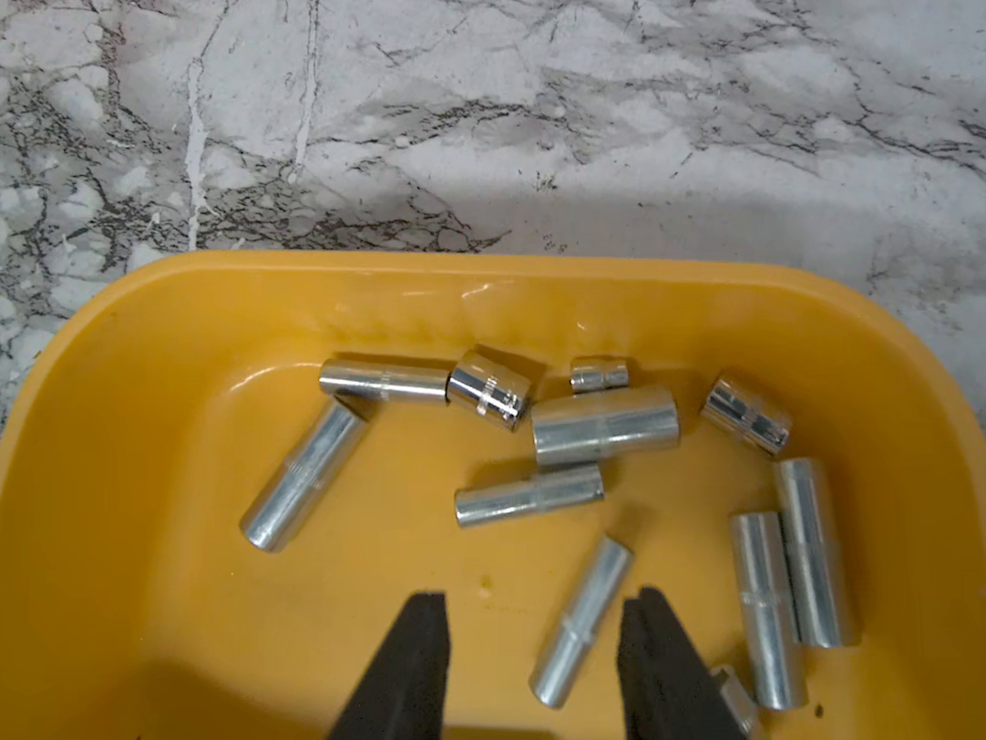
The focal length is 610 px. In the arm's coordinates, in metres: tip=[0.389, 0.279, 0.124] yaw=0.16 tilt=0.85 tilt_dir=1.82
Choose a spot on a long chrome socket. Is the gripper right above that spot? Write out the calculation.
Long chrome socket: at (272, 521)
Where the gripper would land: (571, 595)
Gap right in the picture ≈ -0.095 m
Gap up in the picture ≈ 0.019 m
Picture right, in the arm's axes = (cos(yaw), sin(yaw)) = (cos(0.16), sin(0.16)) = (0.987, 0.159)
Picture up, in the arm's axes = (-sin(yaw), cos(yaw)) = (-0.159, 0.987)
Move = gap right · picture right + gap up · picture up = -0.095 · (0.987, 0.159) + 0.019 · (-0.159, 0.987) = (-0.097, 0.004) m
Goal = tip + move = (0.389, 0.279) + (-0.097, 0.004) = (0.292, 0.283) m
Distance to move = √((-0.097)² + 0.004²) = 0.097 m
Lined up (within 0.02 m)? 0.097 ≥ 0.02, so no
